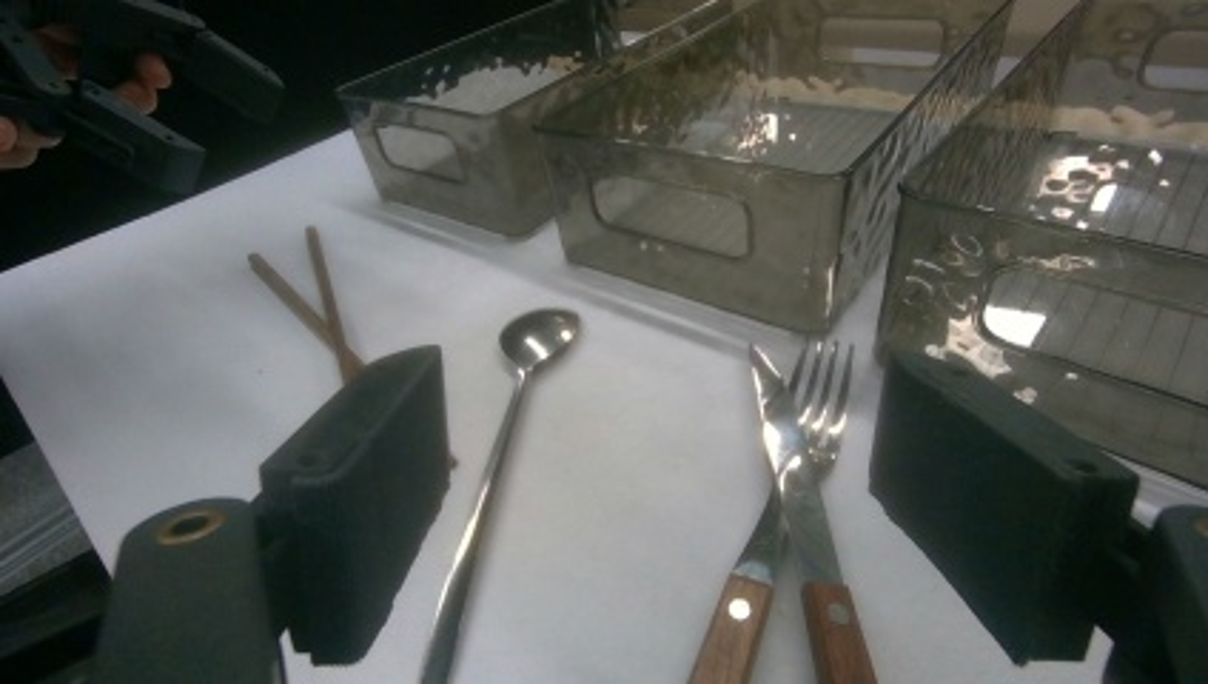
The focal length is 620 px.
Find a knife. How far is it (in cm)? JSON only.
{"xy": [745, 622], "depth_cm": 16.6}
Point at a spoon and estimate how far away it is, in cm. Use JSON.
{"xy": [539, 334], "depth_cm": 29.5}
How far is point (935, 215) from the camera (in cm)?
19.3
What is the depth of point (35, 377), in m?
0.329
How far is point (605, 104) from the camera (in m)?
0.336
